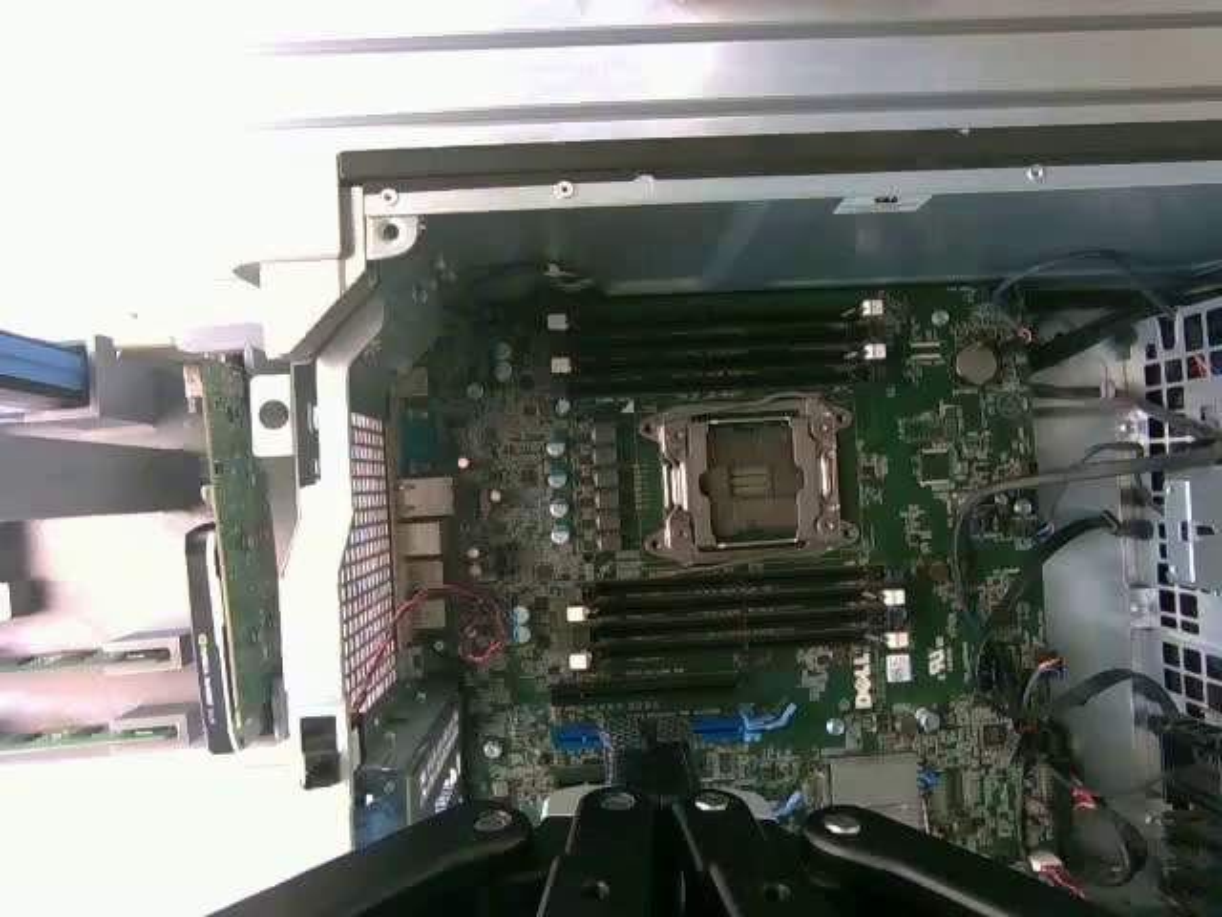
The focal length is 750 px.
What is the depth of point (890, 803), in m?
0.354
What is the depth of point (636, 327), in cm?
36.2
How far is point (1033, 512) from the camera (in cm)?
36.4
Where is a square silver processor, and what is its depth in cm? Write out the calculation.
Pixel: (749, 467)
Opposite edges: (665, 487), (836, 471)
Size in the image = √((836 − 665)² + (487 − 471)²) = 172 px
Actual size ≈ 8.2 cm
Distance = focal length × actual size / size in the image = 750 × 8.2 / 172 = 35.8 cm
